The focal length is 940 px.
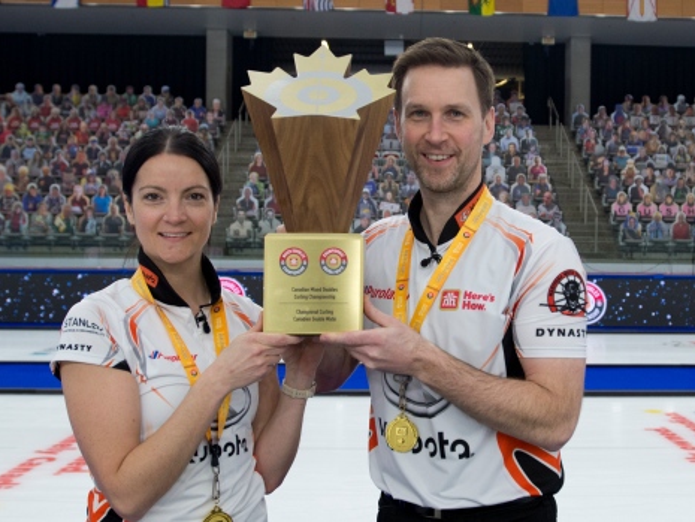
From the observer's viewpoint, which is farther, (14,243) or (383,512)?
(14,243)

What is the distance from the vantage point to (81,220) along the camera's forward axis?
480 inches

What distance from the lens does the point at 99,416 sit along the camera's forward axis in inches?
78.7

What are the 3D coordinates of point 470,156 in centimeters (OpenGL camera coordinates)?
(29, 25, -228)

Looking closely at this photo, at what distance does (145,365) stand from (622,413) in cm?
541

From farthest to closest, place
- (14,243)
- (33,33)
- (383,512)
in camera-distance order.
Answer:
(33,33) > (14,243) > (383,512)

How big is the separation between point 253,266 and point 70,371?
9730 mm

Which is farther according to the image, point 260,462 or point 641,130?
point 641,130

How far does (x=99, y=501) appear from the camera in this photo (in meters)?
2.17

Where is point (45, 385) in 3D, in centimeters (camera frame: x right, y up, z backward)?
(-249, -102, -772)

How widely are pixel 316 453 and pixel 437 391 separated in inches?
141

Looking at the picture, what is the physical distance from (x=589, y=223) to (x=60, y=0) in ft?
40.6

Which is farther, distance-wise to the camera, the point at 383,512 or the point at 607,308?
the point at 607,308

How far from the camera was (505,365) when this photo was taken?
2292 mm

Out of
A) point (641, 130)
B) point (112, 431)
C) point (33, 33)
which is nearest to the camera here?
point (112, 431)

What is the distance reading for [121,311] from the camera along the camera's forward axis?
2.14m

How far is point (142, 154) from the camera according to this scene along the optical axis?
2.15 meters

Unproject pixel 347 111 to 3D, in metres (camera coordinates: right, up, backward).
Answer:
(0.00, 0.32, -1.99)

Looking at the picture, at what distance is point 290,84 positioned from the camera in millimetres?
2038

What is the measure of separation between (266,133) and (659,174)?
16074 millimetres

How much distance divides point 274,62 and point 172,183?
76.7 ft

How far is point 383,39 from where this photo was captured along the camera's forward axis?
23.4m

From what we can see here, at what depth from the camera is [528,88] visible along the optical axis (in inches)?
986
